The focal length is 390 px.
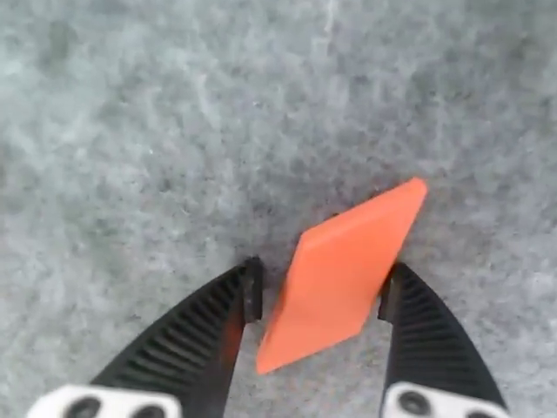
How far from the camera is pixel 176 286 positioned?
0.12 metres

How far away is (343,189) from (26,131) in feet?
0.28

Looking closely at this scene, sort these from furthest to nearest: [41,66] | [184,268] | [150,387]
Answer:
[184,268]
[41,66]
[150,387]

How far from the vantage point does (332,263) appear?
0.359 feet

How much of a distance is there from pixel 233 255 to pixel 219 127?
0.125 feet

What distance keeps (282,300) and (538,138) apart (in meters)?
0.09

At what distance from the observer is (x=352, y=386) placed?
0.451 ft

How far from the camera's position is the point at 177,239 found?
0.378ft

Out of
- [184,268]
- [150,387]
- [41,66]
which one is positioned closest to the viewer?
[150,387]

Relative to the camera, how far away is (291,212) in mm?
113

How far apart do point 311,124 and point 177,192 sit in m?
0.04

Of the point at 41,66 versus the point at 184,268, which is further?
the point at 184,268

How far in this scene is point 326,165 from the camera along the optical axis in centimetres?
10.9

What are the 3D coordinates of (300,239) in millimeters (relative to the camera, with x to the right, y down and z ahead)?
(4, 9, 112)

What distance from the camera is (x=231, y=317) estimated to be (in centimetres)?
10.1

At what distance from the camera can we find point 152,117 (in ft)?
0.34

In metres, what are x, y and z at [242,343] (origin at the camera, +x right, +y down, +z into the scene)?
(-0.015, 0.044, 0.129)

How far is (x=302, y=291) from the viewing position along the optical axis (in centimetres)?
11.2

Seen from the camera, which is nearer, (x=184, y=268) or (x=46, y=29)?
(x=46, y=29)

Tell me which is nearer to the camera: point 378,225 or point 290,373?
point 378,225

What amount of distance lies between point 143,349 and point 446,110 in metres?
0.09

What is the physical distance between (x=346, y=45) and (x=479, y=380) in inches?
3.20

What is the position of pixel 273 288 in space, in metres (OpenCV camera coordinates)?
(-0.004, 0.025, 0.122)
